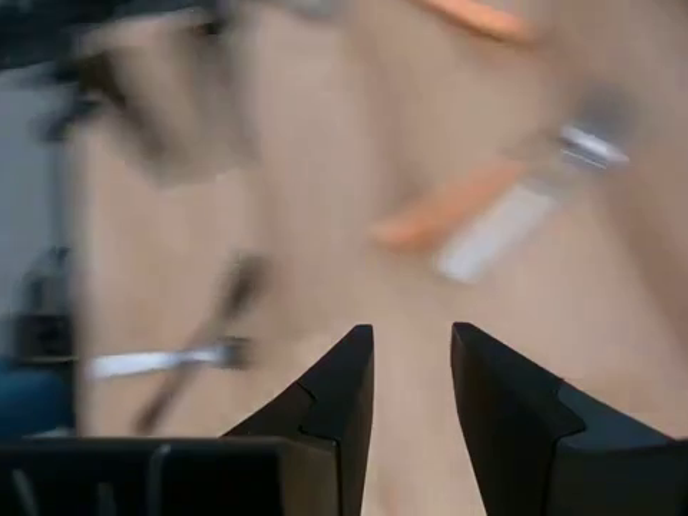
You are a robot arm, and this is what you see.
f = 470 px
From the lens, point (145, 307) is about 16.5 in away.
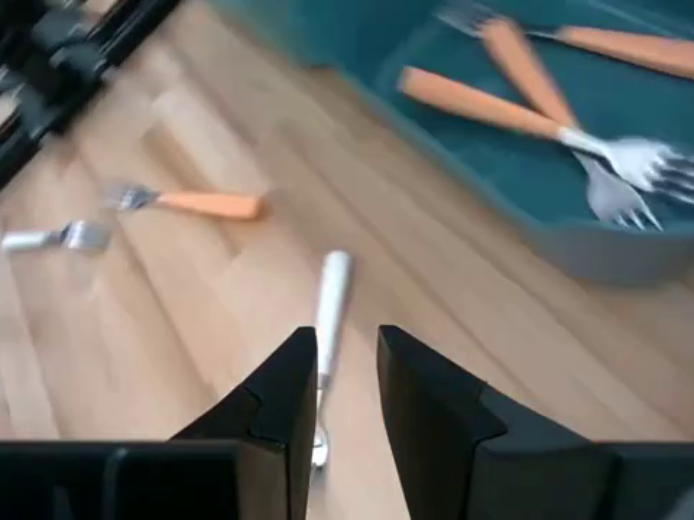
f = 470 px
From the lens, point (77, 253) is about 17.4 in away.
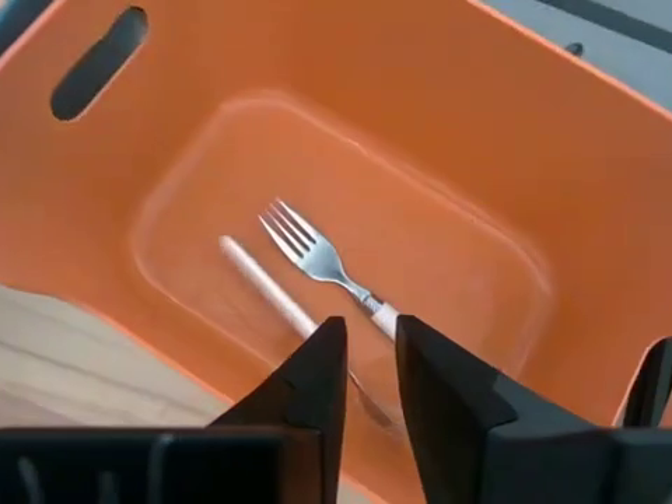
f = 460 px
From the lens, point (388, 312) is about 10.4 in away.
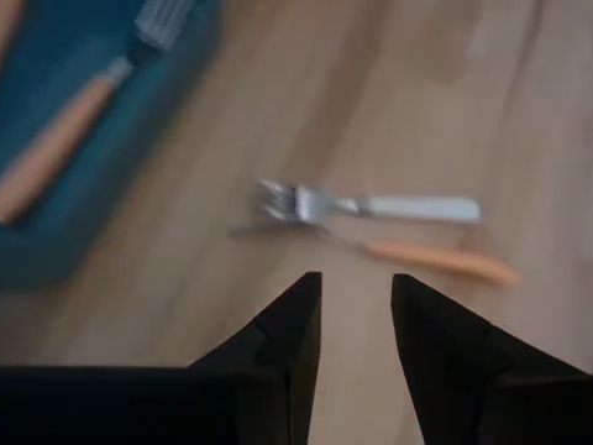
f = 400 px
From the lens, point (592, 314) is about 11.0 in away.
